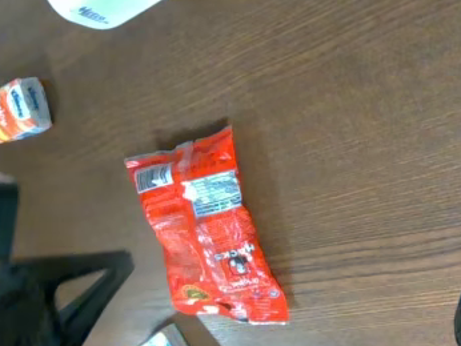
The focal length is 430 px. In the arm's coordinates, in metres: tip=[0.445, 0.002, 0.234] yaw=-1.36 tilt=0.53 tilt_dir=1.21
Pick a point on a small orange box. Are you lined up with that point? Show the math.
Small orange box: at (16, 103)
Spot straight below the gripper: (399, 148)
Offset right in the image ≈ -0.373 m
Offset up in the image ≈ 0.024 m
Image right, in the arm's axes = (cos(yaw), sin(yaw)) = (cos(-1.36), sin(-1.36)) = (0.209, -0.978)
Image up, in the arm's axes = (-sin(yaw), cos(yaw)) = (0.978, 0.209)
Move = offset right × image right + offset up × image up = -0.373 × (0.209, -0.978) + 0.024 × (0.978, 0.209) = (-0.054, 0.370) m
New position = tip + move = (0.445, 0.002) + (-0.054, 0.370) = (0.391, 0.372) m
Distance to move = √((-0.054)² + 0.370²) = 0.374 m
Lined up (within 0.02 m)? 0.374 ≥ 0.02, so no
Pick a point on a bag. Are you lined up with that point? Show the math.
Bag: at (185, 178)
Spot straight below the gripper: (399, 148)
Offset right in the image ≈ -0.159 m
Offset up in the image ≈ -0.032 m
Image right, in the arm's axes = (cos(yaw), sin(yaw)) = (cos(-1.36), sin(-1.36)) = (0.209, -0.978)
Image up, in the arm's axes = (-sin(yaw), cos(yaw)) = (0.978, 0.209)
Move = offset right × image right + offset up × image up = -0.159 × (0.209, -0.978) + (-0.032) × (0.978, 0.209) = (-0.065, 0.149) m
New position = tip + move = (0.445, 0.002) + (-0.065, 0.149) = (0.380, 0.151) m
Distance to move = √((-0.065)² + 0.149²) = 0.163 m
Lined up (within 0.02 m)? 0.163 ≥ 0.02, so no
